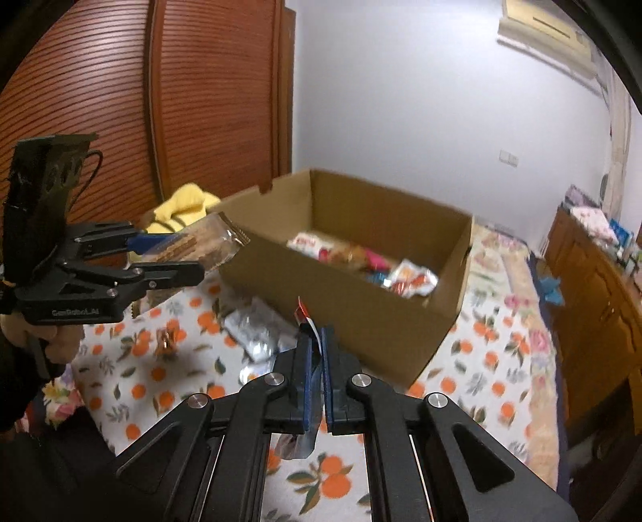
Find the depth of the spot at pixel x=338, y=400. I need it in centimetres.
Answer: 7.3cm
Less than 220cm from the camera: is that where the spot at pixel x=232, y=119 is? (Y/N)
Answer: Y
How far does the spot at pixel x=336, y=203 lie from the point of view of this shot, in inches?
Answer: 17.3in
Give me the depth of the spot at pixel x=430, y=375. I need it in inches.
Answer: 9.5in
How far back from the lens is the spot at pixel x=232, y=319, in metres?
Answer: 0.285m
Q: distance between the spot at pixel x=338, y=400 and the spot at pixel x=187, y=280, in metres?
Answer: 0.126m
